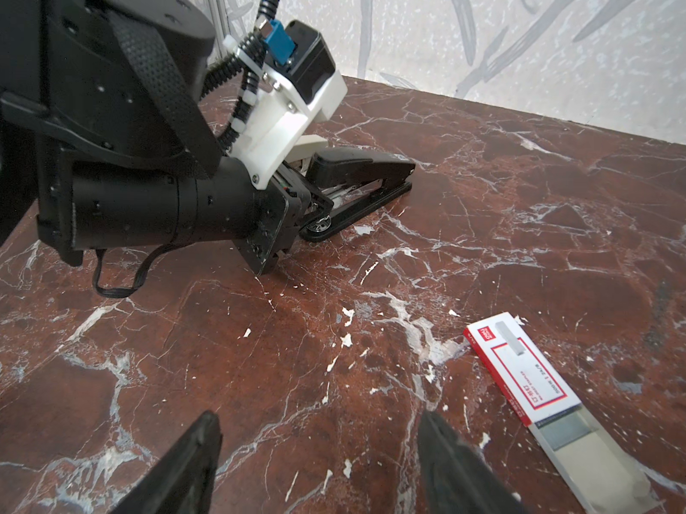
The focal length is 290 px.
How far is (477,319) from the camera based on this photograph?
0.256 m

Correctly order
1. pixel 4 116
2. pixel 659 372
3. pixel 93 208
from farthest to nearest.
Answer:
pixel 659 372 > pixel 93 208 > pixel 4 116

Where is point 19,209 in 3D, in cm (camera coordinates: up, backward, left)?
(2.2, -12.6, 15.8)

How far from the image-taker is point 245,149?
197 millimetres

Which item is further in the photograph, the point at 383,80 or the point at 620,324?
the point at 383,80

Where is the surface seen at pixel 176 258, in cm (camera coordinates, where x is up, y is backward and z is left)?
(-0.2, -28.2, 17.3)

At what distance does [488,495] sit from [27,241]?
44.8 cm

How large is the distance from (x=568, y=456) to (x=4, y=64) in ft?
1.081

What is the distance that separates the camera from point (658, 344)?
25.1 centimetres

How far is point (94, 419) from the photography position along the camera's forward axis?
18.8 cm

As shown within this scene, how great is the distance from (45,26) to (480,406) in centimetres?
29.1

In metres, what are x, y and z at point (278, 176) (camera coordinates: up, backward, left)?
(0.054, -0.203, 0.047)

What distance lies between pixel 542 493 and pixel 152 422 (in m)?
0.252

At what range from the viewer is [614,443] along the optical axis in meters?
0.195

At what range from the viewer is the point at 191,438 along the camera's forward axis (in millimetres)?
75

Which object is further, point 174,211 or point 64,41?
point 174,211

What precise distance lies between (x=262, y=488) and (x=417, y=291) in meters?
0.184

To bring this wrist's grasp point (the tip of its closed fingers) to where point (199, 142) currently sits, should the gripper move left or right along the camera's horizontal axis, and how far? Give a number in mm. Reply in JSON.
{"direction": "left", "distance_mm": 57}

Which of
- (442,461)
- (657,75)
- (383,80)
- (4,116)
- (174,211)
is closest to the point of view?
(442,461)

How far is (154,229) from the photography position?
157 millimetres

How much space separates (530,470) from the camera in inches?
7.50

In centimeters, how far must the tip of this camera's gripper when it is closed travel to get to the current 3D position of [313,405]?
12.1

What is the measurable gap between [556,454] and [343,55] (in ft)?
2.258

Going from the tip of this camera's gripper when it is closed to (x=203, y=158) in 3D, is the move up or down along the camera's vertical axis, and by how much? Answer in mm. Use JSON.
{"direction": "up", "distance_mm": 96}

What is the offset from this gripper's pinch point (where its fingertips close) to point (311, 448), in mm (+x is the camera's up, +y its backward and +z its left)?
(-67, -95, 11)

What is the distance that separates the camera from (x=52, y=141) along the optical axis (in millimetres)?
115

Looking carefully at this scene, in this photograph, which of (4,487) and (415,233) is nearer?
(4,487)
